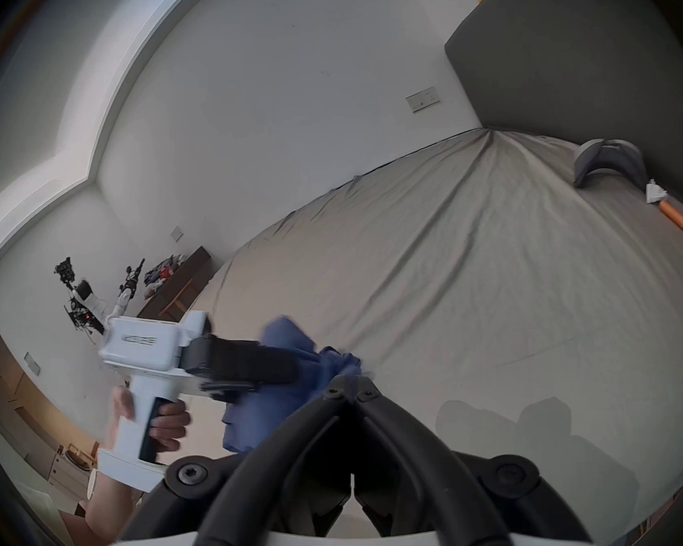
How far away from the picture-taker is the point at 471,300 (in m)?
0.266

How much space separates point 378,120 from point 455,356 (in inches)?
50.91

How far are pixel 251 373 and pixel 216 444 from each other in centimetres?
27.6

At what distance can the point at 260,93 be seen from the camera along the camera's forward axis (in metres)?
1.075

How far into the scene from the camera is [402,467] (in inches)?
1.90

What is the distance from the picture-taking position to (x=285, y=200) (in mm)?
1495

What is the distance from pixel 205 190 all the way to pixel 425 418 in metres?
1.902

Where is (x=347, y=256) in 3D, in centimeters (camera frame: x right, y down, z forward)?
(1.3, -4.1, 56.4)

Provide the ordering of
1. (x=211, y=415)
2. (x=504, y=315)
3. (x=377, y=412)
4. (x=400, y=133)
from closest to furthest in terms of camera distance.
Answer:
1. (x=377, y=412)
2. (x=504, y=315)
3. (x=211, y=415)
4. (x=400, y=133)

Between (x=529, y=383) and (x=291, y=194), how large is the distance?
1.542m

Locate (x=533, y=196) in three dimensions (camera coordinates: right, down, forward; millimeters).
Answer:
(362, -149, 325)

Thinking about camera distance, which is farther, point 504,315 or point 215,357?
point 504,315

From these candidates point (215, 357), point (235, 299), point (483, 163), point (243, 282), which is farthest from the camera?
point (243, 282)

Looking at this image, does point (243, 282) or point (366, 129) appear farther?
point (366, 129)

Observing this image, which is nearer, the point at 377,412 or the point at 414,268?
the point at 377,412

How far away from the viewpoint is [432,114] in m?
1.021

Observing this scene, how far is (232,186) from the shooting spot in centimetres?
147.9

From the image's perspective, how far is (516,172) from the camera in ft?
1.381

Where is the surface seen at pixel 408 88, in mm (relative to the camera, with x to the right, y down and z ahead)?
(345, -1000, 960)

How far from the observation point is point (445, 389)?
20.3cm

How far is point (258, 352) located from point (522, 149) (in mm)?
810

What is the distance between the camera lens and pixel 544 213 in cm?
28.2

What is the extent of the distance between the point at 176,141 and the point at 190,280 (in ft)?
3.651
